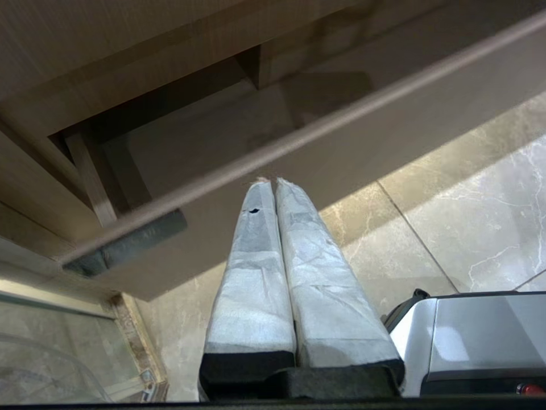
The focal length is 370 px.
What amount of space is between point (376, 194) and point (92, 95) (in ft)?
2.12

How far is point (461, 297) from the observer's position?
50.9 cm

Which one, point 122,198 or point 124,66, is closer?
point 124,66

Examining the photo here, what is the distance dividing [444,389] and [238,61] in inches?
21.68

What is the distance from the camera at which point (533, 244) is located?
81.6cm

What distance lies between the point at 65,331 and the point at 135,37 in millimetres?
375

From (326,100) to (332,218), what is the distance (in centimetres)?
29.9

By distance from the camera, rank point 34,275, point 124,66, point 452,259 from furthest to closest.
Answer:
point 452,259
point 34,275
point 124,66

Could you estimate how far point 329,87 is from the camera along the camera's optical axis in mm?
599

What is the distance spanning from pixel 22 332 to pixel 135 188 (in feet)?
0.73

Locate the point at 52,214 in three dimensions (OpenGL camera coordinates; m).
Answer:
(-0.271, -0.012, -0.429)

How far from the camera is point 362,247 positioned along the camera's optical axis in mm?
791

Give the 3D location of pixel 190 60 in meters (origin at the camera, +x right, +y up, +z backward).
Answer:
(-0.083, 0.143, -0.363)

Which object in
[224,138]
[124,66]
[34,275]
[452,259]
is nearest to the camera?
[124,66]

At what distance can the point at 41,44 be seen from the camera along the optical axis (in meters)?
0.25

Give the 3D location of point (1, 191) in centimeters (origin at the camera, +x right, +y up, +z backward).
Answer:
(-27.7, 1.4, -35.1)

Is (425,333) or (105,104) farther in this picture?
(425,333)

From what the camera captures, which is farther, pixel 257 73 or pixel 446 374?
pixel 257 73

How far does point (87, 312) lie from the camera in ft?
1.73

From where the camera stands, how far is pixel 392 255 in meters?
0.79

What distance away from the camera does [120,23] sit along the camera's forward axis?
10.69 inches

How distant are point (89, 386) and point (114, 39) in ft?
1.33

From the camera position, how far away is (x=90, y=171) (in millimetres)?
378
